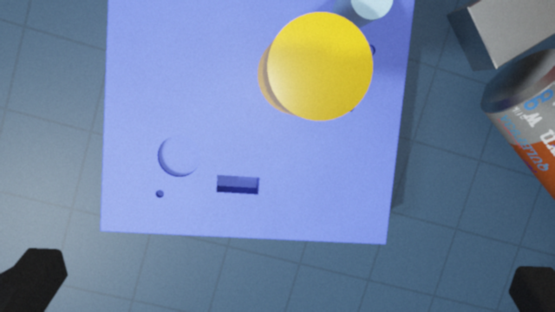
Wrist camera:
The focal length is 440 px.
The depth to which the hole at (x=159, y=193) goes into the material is 0.5 cm.
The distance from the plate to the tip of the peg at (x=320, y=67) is 5.7 cm.
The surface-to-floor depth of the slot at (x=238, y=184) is 1.7 cm.
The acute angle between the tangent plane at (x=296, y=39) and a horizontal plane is 0 deg.
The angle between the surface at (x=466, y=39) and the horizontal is 90 deg.
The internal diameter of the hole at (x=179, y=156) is 2.1 cm.
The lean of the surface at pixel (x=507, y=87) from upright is 0 deg.
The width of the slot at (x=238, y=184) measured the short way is 0.9 cm.
